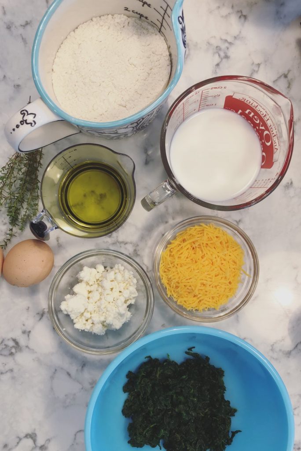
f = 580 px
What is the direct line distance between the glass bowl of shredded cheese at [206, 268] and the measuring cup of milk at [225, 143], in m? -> 0.115 m
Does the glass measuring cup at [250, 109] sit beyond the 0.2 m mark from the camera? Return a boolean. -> True
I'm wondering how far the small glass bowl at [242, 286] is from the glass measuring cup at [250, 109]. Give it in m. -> 0.171 m
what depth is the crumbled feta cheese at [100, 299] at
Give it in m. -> 0.539 m
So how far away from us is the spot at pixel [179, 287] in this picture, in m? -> 0.538 m
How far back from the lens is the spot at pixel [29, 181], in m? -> 0.554 m
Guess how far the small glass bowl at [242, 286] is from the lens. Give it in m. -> 0.565 m
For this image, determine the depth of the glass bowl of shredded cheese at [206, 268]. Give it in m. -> 0.529 m
